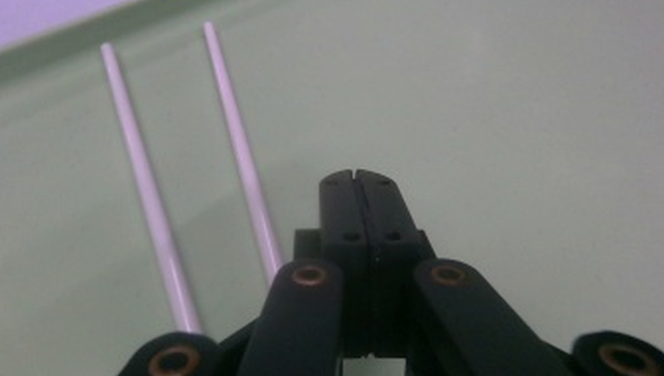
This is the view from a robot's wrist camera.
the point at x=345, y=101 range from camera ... 15.5 cm
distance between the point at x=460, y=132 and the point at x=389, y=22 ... 5.7 cm
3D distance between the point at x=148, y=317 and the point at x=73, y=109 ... 7.2 cm
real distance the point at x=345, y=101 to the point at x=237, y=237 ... 6.4 cm
